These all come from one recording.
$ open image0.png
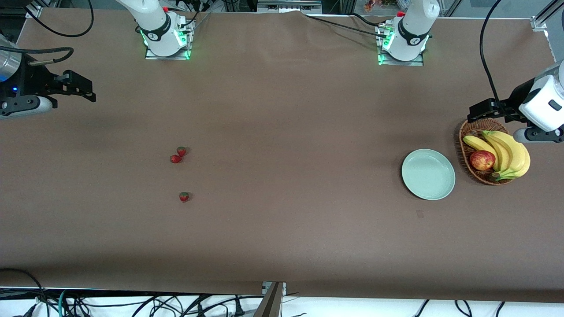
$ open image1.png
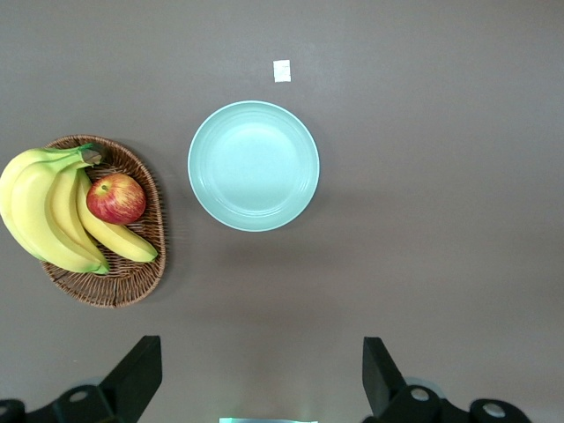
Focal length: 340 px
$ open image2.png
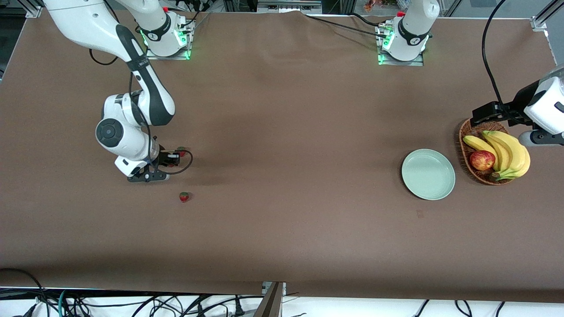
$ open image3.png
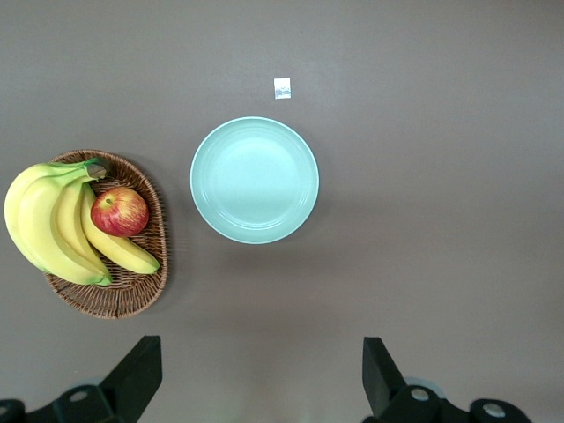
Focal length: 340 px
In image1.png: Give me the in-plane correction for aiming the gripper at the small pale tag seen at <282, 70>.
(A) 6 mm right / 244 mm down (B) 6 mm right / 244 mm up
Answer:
(B) 6 mm right / 244 mm up
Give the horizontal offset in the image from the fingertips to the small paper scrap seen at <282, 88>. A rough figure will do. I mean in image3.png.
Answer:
6 mm right.
